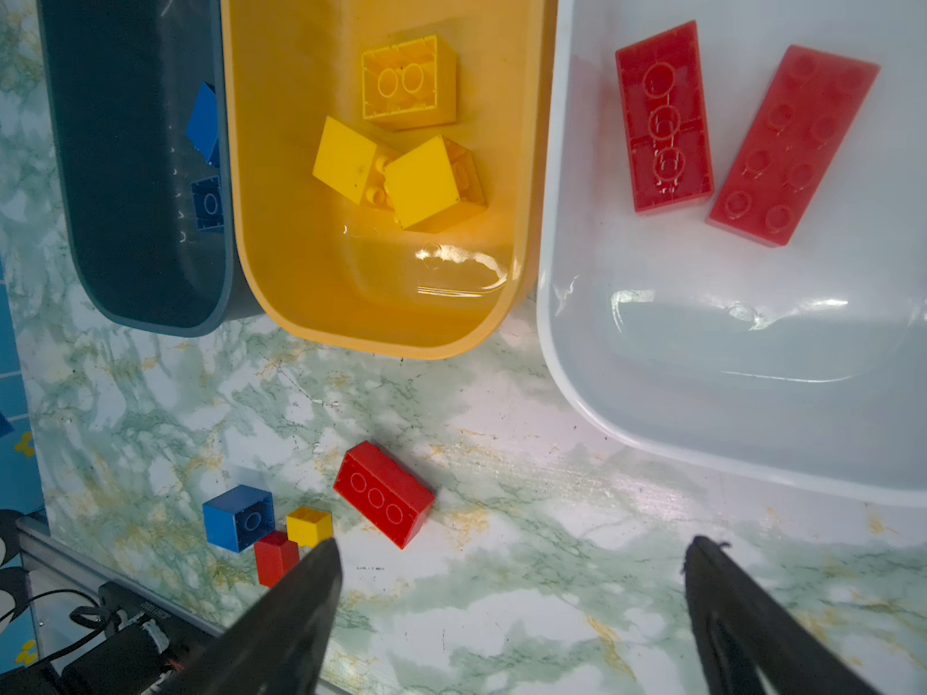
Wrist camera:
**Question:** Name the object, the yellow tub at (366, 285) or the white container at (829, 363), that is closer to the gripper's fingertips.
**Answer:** the white container

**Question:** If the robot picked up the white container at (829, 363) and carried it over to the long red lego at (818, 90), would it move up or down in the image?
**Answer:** up

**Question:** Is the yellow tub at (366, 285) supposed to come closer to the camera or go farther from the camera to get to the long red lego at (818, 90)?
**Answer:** closer

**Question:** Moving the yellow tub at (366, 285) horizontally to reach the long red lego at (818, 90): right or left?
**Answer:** right

